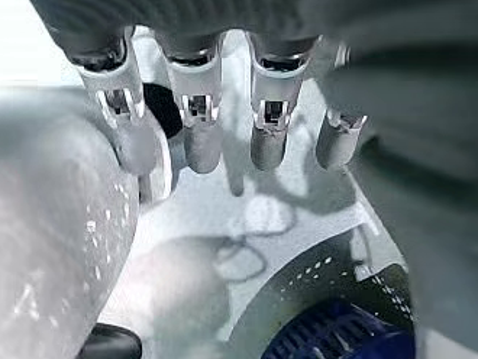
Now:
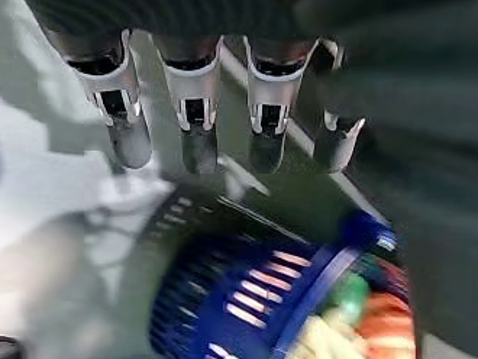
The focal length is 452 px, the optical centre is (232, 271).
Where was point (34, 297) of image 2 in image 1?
[165, 307]
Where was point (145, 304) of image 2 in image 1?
[258, 344]
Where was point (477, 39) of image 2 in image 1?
on the gripper
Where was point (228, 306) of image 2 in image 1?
out of view
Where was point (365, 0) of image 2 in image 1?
on the gripper
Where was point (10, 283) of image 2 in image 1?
[151, 289]
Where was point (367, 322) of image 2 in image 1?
out of view
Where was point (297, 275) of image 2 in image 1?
out of view
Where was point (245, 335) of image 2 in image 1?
out of view
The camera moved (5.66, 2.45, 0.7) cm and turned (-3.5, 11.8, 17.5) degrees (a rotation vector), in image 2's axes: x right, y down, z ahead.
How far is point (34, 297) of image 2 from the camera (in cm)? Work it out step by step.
Match in image 1: (165, 307)
Lens distortion: small
With the camera's turn undone = (165, 307) rotated by (3.5, -11.8, -17.5) degrees = (78, 315)
Parallax in x = 78 - 34 = 44 px
Pixels from centre = 78 - 232 = -154 px
Depth = (focal length * move right - pixels from centre * move ahead) / parallax = (452 * 5.66 - (-154) * 0.7) / 44 = (2558.32 - (-107.8)) / 44 = 2666.12 / 44 = 60.6 cm
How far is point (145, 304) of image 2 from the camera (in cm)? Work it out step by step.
Match in image 1: (258, 344)
Lens distortion: small
With the camera's turn undone = (258, 344) rotated by (3.5, -11.8, -17.5) degrees = (183, 320)
Parallax in x = 183 - 145 = 38 px
Pixels from centre = 183 - 232 = -49 px
Depth = (focal length * move right - pixels from centre * move ahead) / parallax = (452 * 5.66 - (-49) * 0.7) / 38 = (2558.32 - (-34.3)) / 38 = 2592.62 / 38 = 68.2 cm
